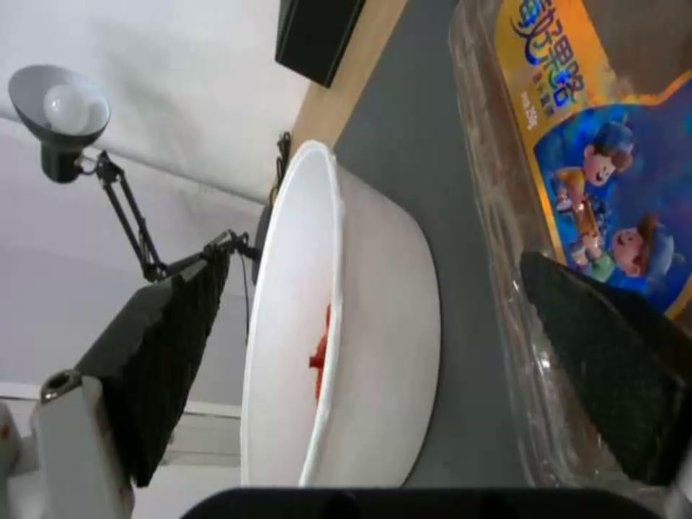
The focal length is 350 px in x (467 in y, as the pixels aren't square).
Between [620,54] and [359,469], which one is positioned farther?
[359,469]

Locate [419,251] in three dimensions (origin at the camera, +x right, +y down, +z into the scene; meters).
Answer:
(0.052, -0.002, 0.254)

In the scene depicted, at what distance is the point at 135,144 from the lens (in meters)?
0.798

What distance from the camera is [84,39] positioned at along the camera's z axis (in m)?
0.640

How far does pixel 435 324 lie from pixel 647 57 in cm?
14.9

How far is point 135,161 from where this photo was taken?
0.829 meters

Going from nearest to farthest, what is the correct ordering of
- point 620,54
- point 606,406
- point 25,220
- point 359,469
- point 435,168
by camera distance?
1. point 606,406
2. point 620,54
3. point 359,469
4. point 435,168
5. point 25,220

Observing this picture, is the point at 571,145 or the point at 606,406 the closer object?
the point at 606,406

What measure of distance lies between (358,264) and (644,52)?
0.494ft

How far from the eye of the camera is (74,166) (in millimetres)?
593

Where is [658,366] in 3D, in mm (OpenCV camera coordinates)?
(63, 17, 70)

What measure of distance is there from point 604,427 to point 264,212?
0.787 m

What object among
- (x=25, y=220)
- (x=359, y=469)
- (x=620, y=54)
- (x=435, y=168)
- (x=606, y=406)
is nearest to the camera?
(x=606, y=406)

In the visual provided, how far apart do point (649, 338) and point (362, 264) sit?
143mm

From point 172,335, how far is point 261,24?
2.160ft

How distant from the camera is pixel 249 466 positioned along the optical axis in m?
0.312

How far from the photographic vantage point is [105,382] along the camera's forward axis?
0.071 m

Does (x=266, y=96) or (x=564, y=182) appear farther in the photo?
(x=266, y=96)

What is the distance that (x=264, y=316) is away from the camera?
0.383 metres

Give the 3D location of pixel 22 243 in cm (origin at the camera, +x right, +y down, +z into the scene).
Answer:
(-65.5, -1.7, 70.0)

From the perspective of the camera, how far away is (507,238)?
201 mm

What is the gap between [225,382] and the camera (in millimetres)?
847

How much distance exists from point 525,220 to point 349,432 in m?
0.133
